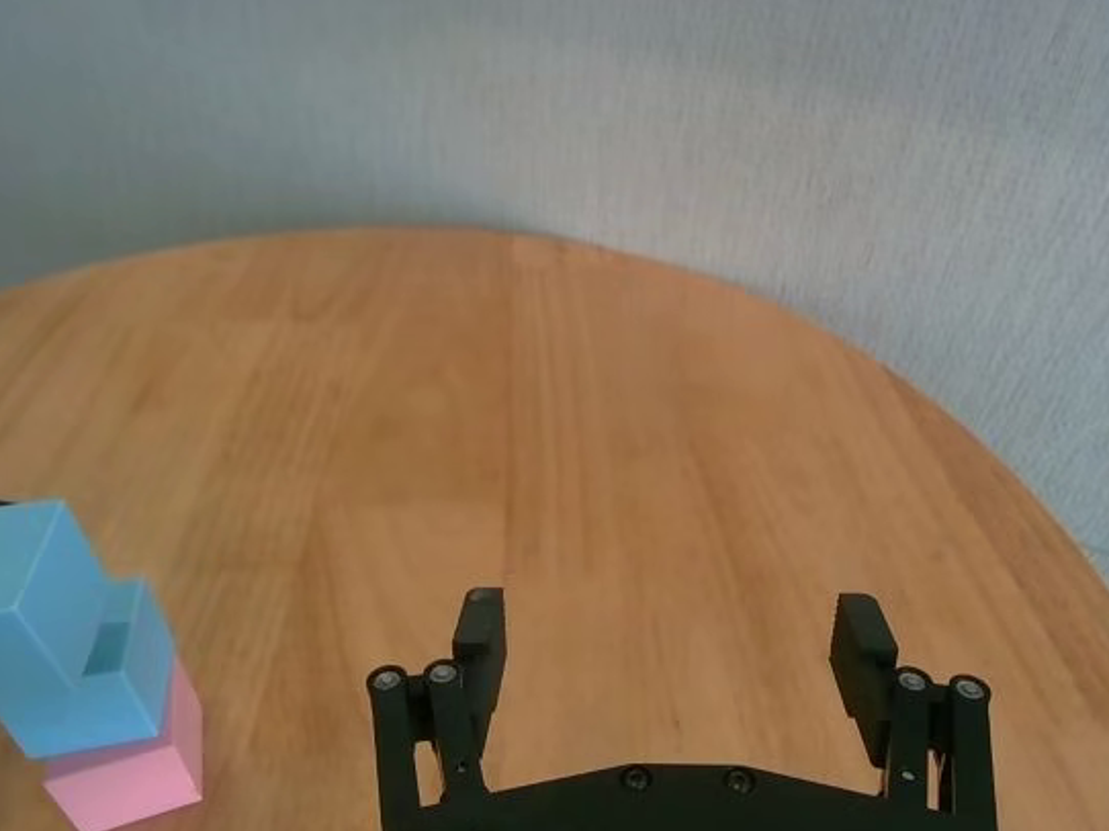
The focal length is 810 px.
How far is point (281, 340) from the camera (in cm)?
40.9
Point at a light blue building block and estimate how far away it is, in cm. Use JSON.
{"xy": [33, 588], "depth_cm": 16.1}
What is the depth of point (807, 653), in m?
0.280
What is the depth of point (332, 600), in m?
0.285
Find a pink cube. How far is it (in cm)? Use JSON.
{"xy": [111, 786], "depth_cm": 20.8}
